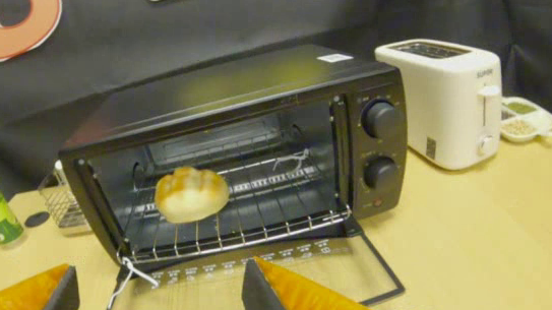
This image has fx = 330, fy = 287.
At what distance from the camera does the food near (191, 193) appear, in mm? Its depth is about 306 mm.
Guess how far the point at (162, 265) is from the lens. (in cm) Looks like 33.5 cm.
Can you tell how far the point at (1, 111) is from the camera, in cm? That's 54.4 cm.
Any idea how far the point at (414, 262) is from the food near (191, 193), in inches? Close to 9.5 in.
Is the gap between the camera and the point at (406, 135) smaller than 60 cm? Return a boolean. true
